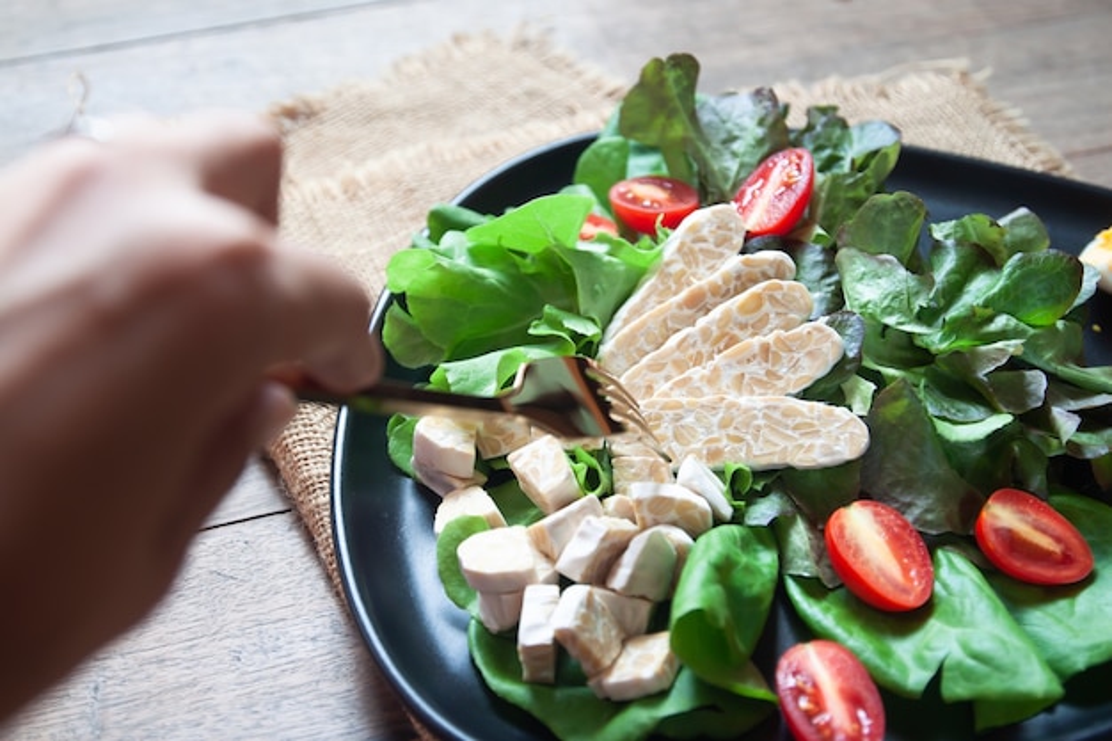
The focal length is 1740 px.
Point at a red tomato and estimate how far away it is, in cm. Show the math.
Pixel: (1031, 539)
Opposite edges: (981, 509), (1088, 574)
Size in the image = √((1088 - 981)² + (574 - 509)²) = 125 px
Actual size ≈ 3.8 cm
Distance from the camera = focal length × actual size / size in the image = 1740 × 3.8 / 125 = 52.9 cm
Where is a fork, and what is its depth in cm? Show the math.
Pixel: (528, 398)
Opposite edges: (297, 391), (638, 409)
Size in the image = √((638 - 297)² + (409 - 391)²) = 341 px
Actual size ≈ 10.3 cm
Distance from the camera = focal length × actual size / size in the image = 1740 × 10.3 / 341 = 52.6 cm
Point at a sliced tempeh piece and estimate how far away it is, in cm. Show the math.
Pixel: (757, 430)
Opposite edges: (645, 418), (867, 439)
Size in the image = √((867 - 645)² + (439 - 418)²) = 223 px
Actual size ≈ 7.1 cm
Distance from the camera = focal length × actual size / size in the image = 1740 × 7.1 / 223 = 55.4 cm
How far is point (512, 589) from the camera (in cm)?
51.4
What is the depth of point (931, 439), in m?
0.542
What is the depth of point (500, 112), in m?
0.800
